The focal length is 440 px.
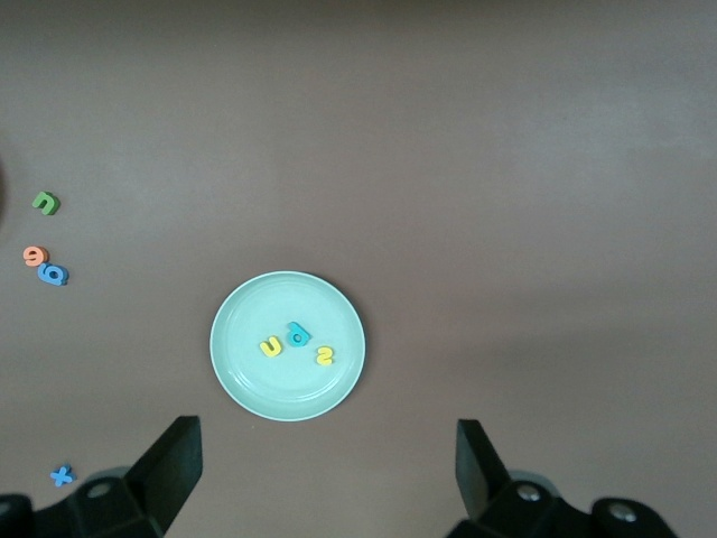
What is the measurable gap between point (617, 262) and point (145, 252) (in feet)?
2.06

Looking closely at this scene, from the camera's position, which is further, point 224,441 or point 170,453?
point 224,441

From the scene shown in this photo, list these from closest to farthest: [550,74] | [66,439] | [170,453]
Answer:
[170,453]
[550,74]
[66,439]

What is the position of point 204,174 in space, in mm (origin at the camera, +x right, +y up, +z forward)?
(-202, 124, 555)

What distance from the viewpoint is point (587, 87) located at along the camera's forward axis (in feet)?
1.80

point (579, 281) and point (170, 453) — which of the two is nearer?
point (170, 453)

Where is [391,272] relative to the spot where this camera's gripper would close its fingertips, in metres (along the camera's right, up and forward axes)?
(0.051, 0.057, 0.409)

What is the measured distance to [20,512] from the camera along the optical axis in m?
0.10

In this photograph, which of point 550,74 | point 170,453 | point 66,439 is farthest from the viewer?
point 66,439

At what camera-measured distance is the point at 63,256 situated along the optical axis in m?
0.56

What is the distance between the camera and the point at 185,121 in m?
0.55

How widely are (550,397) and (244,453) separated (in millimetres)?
431

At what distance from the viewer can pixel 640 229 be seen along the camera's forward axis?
571 millimetres

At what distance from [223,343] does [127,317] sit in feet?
0.45

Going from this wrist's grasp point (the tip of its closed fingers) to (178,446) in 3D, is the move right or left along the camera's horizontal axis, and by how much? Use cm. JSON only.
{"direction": "left", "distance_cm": 4.5}

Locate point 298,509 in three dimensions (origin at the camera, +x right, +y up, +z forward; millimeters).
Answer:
(-89, -338, 610)

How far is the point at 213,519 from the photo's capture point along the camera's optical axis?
2.002 ft

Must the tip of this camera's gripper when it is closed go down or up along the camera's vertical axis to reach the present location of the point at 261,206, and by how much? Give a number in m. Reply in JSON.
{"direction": "up", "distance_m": 0.143}

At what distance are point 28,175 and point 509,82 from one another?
627mm

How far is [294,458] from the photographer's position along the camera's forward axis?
0.60 metres

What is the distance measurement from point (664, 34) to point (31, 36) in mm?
792

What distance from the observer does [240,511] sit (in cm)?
60.9

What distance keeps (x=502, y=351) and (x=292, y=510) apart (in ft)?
1.21

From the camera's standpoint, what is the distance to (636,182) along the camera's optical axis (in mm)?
564

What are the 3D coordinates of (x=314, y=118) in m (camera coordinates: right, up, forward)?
(-0.060, 0.194, 0.549)

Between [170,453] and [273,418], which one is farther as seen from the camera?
[273,418]

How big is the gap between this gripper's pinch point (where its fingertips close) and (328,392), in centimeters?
42.8
